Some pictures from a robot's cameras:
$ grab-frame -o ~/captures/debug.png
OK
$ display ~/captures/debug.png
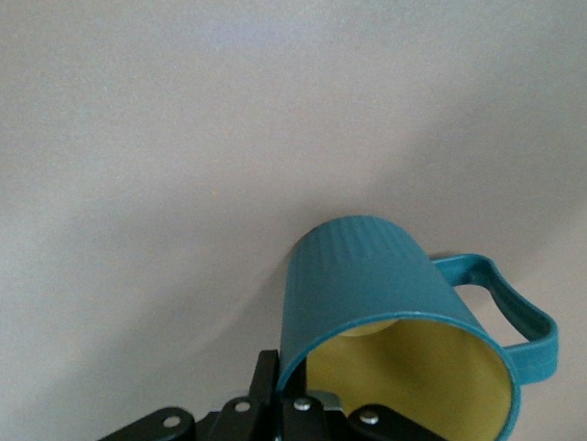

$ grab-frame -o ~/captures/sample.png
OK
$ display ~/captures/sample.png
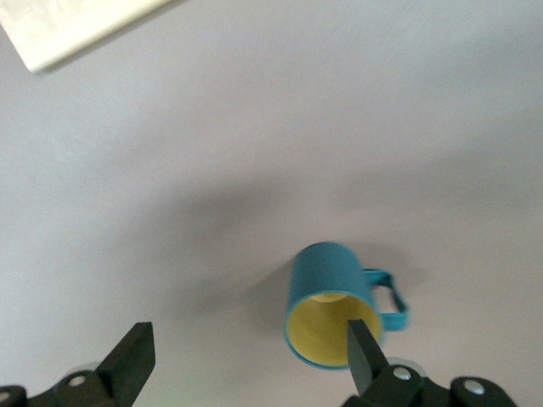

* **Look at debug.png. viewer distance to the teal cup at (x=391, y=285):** 137 mm.
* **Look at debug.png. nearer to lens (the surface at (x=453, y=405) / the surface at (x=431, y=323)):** The surface at (x=453, y=405).
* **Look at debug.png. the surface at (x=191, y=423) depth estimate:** 111 mm.
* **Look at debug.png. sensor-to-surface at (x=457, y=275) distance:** 211 mm.
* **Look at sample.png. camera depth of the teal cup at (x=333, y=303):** 328 mm.
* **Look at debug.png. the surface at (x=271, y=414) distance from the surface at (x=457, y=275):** 129 mm.
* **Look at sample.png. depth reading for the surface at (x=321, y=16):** 271 mm.
